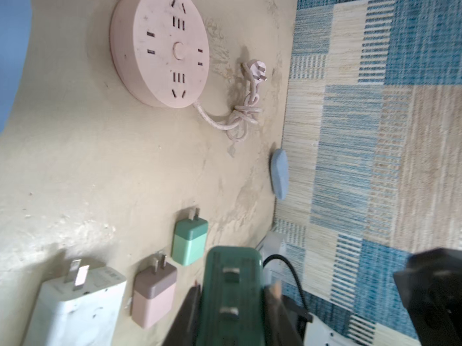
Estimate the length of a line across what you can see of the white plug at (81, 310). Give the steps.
Physical span ≈ 5.8 cm
Edge pixels: (37, 298), (116, 320)
Span in the image = sqrt((116 - 37)^2 + (320 - 298)^2) = 82 px
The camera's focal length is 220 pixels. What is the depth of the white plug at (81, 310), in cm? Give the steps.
Distance = focal length * physical span / span in the image = 220 * 5.8 / 82 = 15.6 cm
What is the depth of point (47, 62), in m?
0.139
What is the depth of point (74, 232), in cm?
17.0
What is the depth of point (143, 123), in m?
0.209
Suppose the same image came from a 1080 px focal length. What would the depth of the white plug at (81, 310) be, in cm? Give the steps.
Distance = focal length * physical span / span in the image = 1080 * 5.8 / 82 = 76.4 cm
